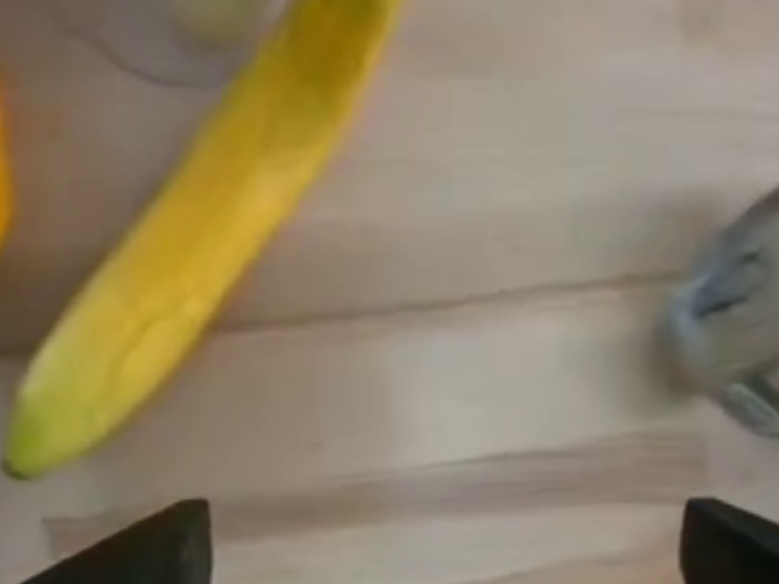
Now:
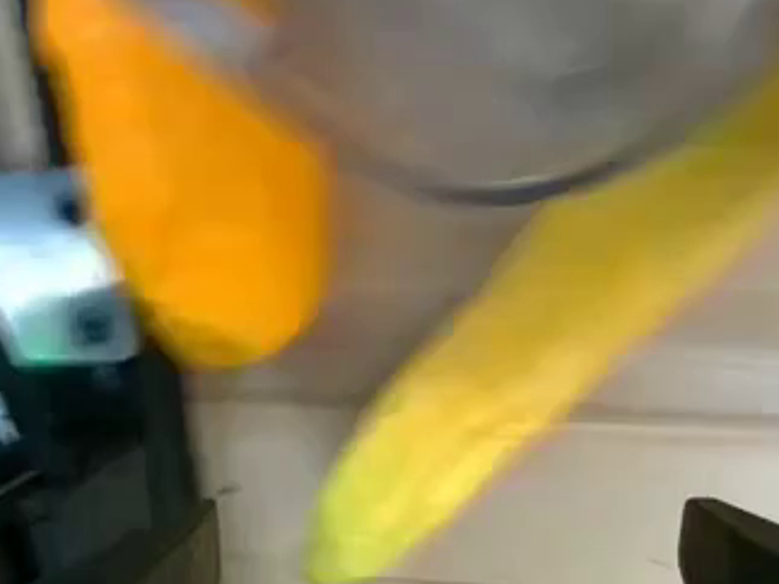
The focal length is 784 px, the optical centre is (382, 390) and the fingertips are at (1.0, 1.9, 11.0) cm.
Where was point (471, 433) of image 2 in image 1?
[150, 315]
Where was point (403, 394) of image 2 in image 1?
[88, 296]
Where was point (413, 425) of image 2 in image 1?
[100, 314]
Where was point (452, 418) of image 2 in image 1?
[132, 305]
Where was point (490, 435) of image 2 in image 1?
[166, 316]
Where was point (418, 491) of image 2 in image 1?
[113, 365]
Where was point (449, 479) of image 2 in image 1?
[140, 352]
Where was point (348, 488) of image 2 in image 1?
[47, 374]
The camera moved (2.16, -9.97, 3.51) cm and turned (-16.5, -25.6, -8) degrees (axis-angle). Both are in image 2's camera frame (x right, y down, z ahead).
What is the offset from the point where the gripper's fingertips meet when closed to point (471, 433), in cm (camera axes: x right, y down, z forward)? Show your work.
In image 1: (150, 315)
Lens distortion: small
Without the rotation = (150, 315) rotated by (16.5, 25.6, 8) degrees = (536, 68)
Parallax in y = 68 - 433 = -365 px
Pixels from centre = 68 - 390 = -322 px
Depth = (focal length * move down - pixels from centre * move ahead) / parallax = (784 * (-9.97) - (-322) * 3.51) / (-365) = (-7816.48 - (-1130.22)) / (-365) = -6686.26 / (-365) = 18.3 cm
Right of the camera = (x - centre x) * depth / focal length = (471 - 382) * 18.3 / 784 = 2.1 cm
Down from the camera = (y - centre y) * depth / focal length = (433 - 390) * 18.3 / 784 = 1.0 cm
Offset = (right, down, depth) - fingertips = (2.1, 1.0, 18.3) - (1.0, 1.9, 11.0) = (1.1, -0.9, 7.3) cm
Is that point where the fingertips would close? no
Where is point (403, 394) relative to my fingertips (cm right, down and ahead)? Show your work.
In image 1: (88, 296)
Lens distortion: small
Without the rotation = (88, 296) rotated by (16.5, 25.6, 8) degrees = (476, 45)
Parallax in y = 45 - 394 = -349 px
Pixels from centre = 45 - 390 = -345 px
Depth = (focal length * move down - pixels from centre * move ahead) / parallax = (784 * (-9.97) - (-345) * 3.51) / (-349) = (-7816.48 - (-1210.95)) / (-349) = -6605.53 / (-349) = 18.9 cm
Right of the camera = (x - centre x) * depth / focal length = (403 - 382) * 18.9 / 784 = 0.5 cm
Down from the camera = (y - centre y) * depth / focal length = (394 - 390) * 18.9 / 784 = 0.1 cm
Offset = (right, down, depth) - fingertips = (0.5, 0.1, 18.9) - (1.0, 1.9, 11.0) = (-0.5, -1.8, 7.9) cm
Is that point where the fingertips would close? no
